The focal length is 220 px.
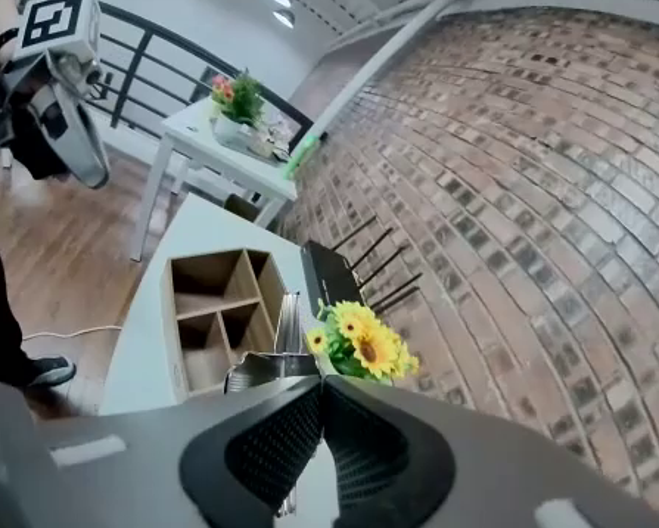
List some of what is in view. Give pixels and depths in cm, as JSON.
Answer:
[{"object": "container", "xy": [217, 308], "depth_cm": 26.5}]

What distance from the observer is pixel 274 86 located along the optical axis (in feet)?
13.203

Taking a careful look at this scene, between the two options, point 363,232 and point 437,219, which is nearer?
point 437,219

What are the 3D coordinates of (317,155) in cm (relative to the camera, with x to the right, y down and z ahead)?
(-9.0, -83.6, 161.8)

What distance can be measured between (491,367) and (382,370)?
11.03 inches

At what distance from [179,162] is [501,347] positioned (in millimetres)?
2197

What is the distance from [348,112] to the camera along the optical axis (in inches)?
59.31

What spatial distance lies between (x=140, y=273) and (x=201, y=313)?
105.5 cm

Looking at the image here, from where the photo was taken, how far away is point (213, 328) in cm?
26.6

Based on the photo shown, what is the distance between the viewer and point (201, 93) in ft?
4.517

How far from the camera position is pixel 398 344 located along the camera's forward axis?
0.367 m

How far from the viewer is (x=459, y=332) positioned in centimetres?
47.2

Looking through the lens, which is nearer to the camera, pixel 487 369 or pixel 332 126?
pixel 487 369

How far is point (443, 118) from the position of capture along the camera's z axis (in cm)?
75.4

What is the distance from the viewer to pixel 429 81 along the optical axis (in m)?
0.901

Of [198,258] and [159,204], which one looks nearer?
[198,258]

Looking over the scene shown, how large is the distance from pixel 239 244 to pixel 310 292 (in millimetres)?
209

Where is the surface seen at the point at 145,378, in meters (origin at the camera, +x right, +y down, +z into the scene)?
(-0.235, 0.145, 0.215)
